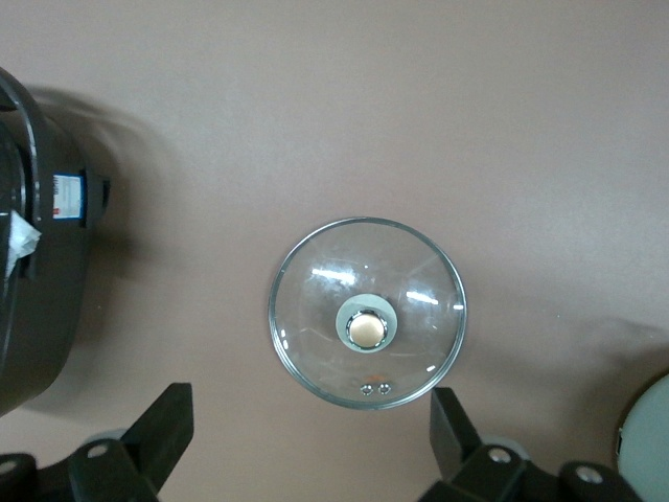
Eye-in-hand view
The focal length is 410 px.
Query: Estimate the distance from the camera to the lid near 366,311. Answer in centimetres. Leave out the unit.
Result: 44.8
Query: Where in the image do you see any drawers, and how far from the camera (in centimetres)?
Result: no drawers visible
